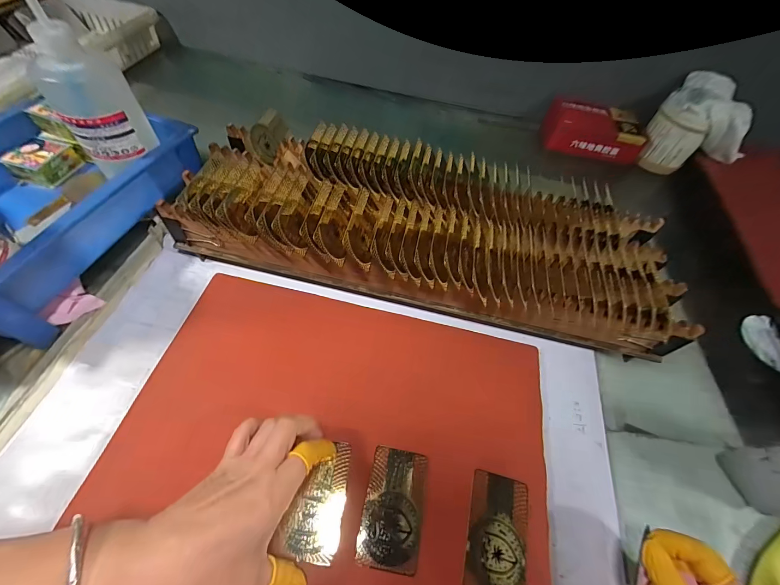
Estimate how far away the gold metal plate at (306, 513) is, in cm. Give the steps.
Endpoints: (346, 442), (298, 562)
Physical size ~ 10.9 cm
Apparent size = sqrt((346 - 298)**2 + (562 - 442)**2) = 129 px
Focal length ~ 330 px
Depth = focal length * physical size / apparent size = 330 * 10.9 / 129 = 27.9 cm
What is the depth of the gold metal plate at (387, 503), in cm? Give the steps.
Endpoints: (408, 450), (383, 570)
Physical size ~ 10.4 cm
Apparent size = sqrt((408 - 383)**2 + (570 - 450)**2) = 123 px
Depth = focal length * physical size / apparent size = 330 * 10.4 / 123 = 27.9 cm
